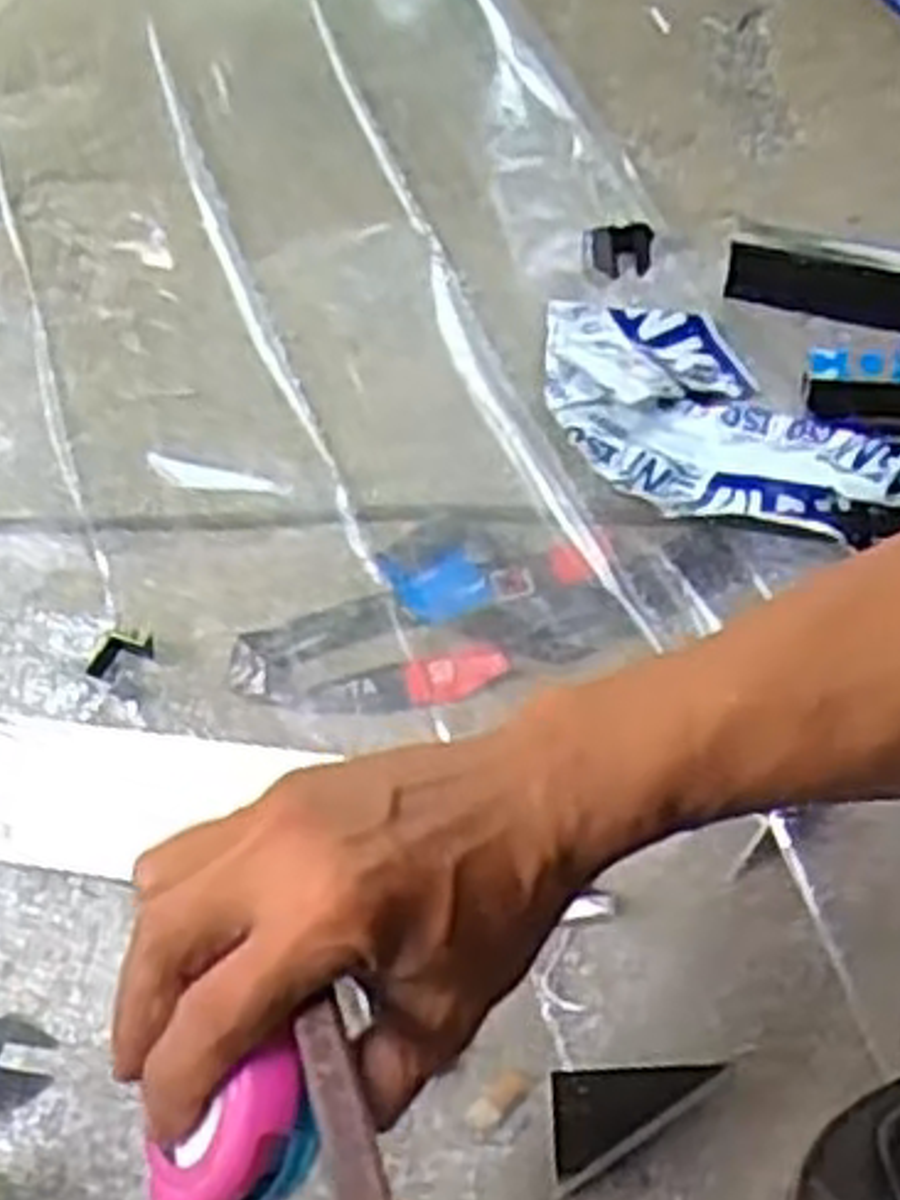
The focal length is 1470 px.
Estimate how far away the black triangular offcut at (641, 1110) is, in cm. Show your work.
Opposite edges: (551, 1074), (725, 1074)
True size ≈ 6.6 cm
Apparent size = 725 - 551 = 174 px
Distance from the camera = focal length * true size / apparent size = 1470 * 6.6 / 174 = 55.8 cm
